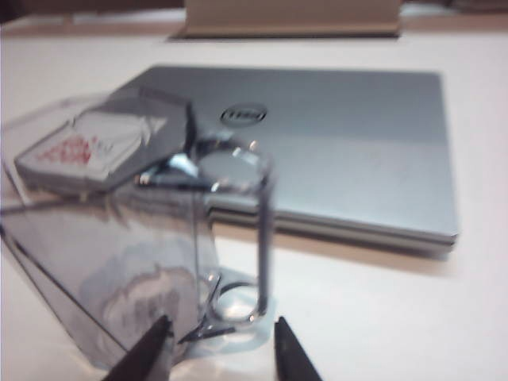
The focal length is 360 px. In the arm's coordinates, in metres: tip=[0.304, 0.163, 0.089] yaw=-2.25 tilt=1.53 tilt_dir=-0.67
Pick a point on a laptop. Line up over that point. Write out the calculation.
Laptop: at (333, 135)
Where the gripper would land: below the image
Gap right in the image ≈ 0.059 m
Gap up in the image ≈ 0.193 m
Image right, in the arm's axes = (cos(yaw), sin(yaw)) = (cos(-2.25), sin(-2.25)) = (-0.628, -0.778)
Image up, in the arm's axes = (-sin(yaw), cos(yaw)) = (0.778, -0.628)
Move = gap right × image right + gap up × image up = 0.059 × (-0.628, -0.778) + 0.193 × (0.778, -0.628) = (0.113, -0.167) m
Target = tip + move = (0.304, 0.163) + (0.113, -0.167) = (0.417, -0.004) m
Length of the move = √(0.113² + (-0.167)²) = 0.202 m
Lined up before moving (within 0.02 m)? 0.202 ≥ 0.02, so no
